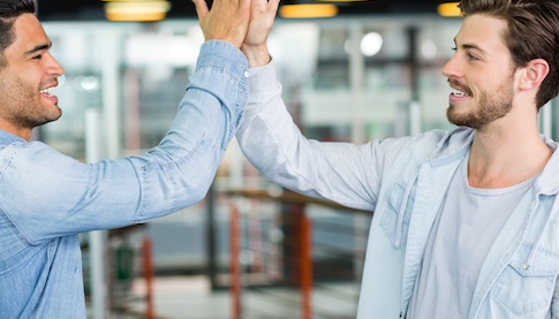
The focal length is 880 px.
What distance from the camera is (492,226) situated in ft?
5.70

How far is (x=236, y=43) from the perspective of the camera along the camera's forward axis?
5.24ft

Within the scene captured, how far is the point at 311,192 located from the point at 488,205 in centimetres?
40

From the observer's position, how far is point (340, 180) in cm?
193

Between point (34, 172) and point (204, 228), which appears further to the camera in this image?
point (204, 228)

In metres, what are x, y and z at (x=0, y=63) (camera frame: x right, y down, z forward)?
(-0.49, -0.17, 1.55)

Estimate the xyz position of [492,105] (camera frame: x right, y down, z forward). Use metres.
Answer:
(0.43, -0.11, 1.77)

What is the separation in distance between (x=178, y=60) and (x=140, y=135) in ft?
2.44

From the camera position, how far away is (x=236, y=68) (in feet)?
5.16

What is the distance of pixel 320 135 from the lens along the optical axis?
25.4ft

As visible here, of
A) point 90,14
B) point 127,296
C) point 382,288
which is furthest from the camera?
point 90,14

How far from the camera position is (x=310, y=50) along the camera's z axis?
769 cm

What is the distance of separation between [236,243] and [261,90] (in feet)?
12.1

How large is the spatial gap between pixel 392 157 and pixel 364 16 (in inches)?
225

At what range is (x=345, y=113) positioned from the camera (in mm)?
7733

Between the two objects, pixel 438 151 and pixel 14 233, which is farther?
pixel 438 151

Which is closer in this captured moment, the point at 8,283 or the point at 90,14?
the point at 8,283

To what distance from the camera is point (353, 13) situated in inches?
296

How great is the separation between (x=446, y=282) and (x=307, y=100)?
6.04 metres

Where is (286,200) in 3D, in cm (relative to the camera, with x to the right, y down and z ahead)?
(4, 22, 467)

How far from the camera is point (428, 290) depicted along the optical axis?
177 cm

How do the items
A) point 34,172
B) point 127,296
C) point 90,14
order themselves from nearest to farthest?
point 34,172, point 127,296, point 90,14

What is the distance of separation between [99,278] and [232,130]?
185 centimetres
